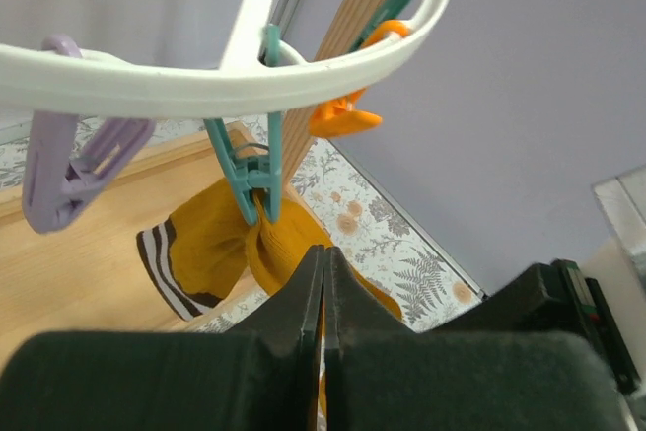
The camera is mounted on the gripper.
Prompt: What is the fingertip distance to the teal clip at (251, 172) (millimeters)?
Response: 43

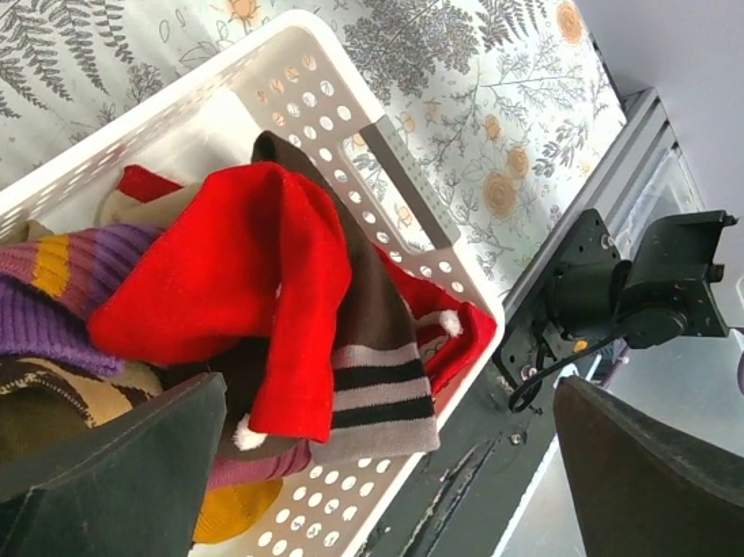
Prompt: What is the fingertip distance to the white basket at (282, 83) (millimeters)?
Response: 220

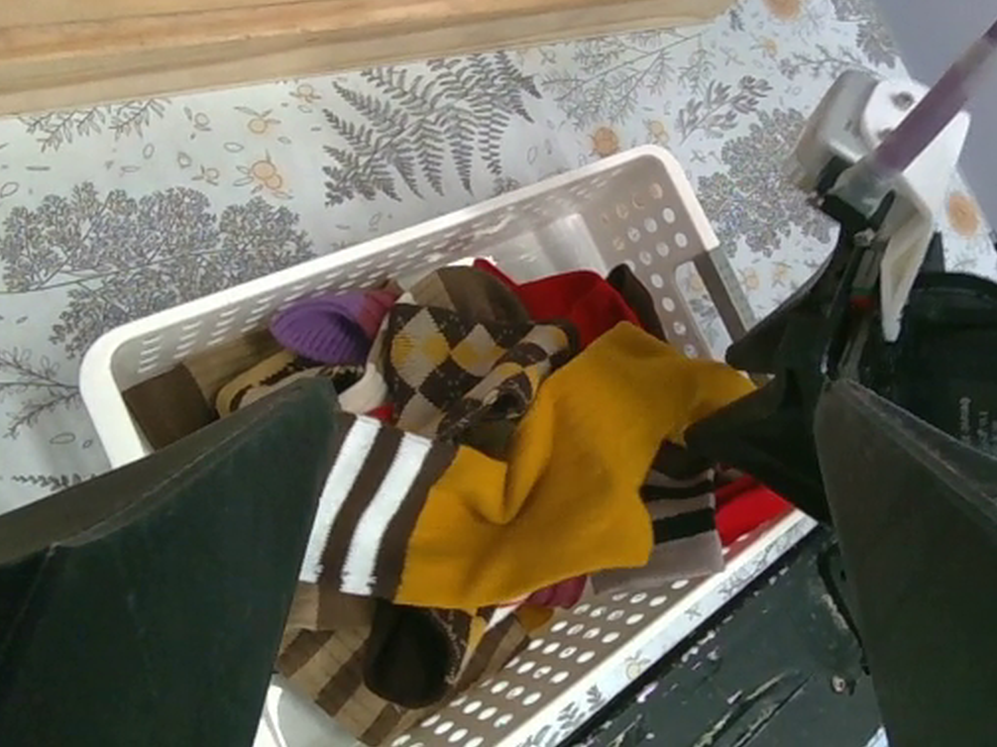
Prompt: What is the fingertip distance to the basket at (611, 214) (millimeters)?
Response: 349

